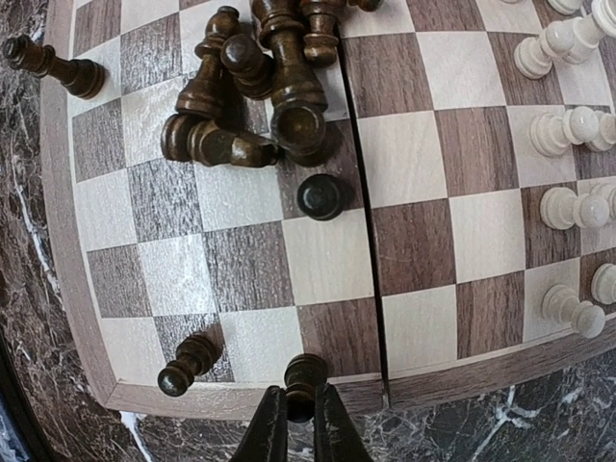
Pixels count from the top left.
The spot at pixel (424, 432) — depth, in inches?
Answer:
5.6 in
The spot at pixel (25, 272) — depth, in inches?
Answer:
6.4 in
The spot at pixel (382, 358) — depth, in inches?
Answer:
4.5 in
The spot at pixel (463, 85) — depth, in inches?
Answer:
3.9 in
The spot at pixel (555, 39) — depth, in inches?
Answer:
2.8 in
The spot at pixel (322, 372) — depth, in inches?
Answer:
4.3 in
